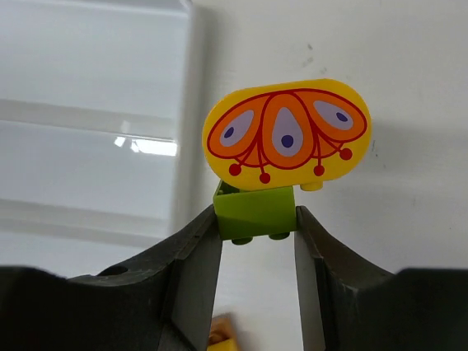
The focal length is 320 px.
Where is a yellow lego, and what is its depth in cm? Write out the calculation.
Position in the image: (283, 135)
Edges: (203, 145), (371, 129)
Apparent size = sqrt((371 - 203)^2 + (145 - 129)^2) = 169 px
Physical size: about 6.3 cm
Distance = focal length * physical size / apparent size = 320 * 6.3 / 169 = 11.9 cm
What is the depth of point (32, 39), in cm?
25.4
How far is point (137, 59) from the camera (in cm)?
25.3
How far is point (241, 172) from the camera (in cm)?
12.3
